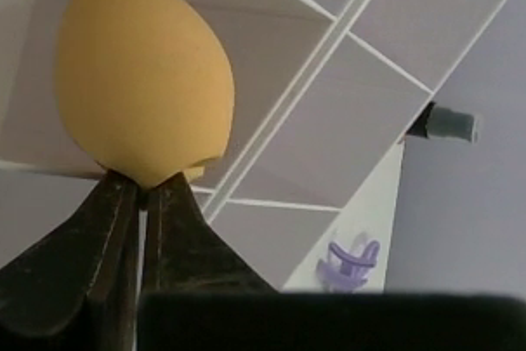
**In which direction, left or right, would the beige egg sponge travel across the frame if it were taken away from the middle?
(A) right
(B) left**
B

**Pushing the beige egg sponge from its right side in the image, would it travel toward the edge or the middle of the photo?
(A) the middle
(B) the edge**
B

